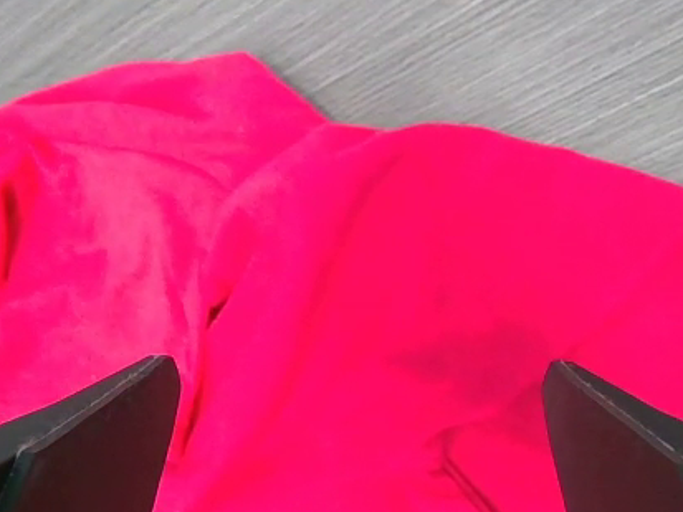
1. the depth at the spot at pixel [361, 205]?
22.2 cm.
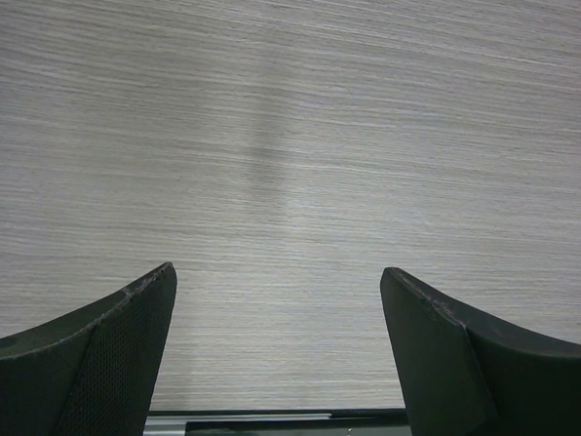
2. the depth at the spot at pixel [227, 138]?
29.5 cm.
